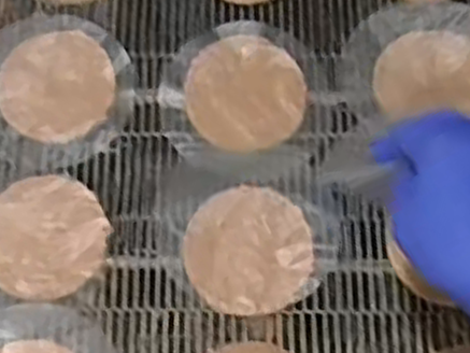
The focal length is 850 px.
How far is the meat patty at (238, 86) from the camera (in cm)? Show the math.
Endpoints: (183, 91), (308, 91)
Real span ≈ 8.9 cm
Span in pixels = 308 − 183 = 125 px
Depth = focal length × real span ÷ span in pixels = 850 × 8.9 ÷ 125 = 60.5 cm
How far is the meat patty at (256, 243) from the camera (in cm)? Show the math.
Endpoints: (180, 250), (315, 251)
Real span ≈ 8.9 cm
Span in pixels = √((315 − 180)² + (251 − 250)²) = 135 px
Depth = focal length × real span ÷ span in pixels = 850 × 8.9 ÷ 135 = 56.0 cm
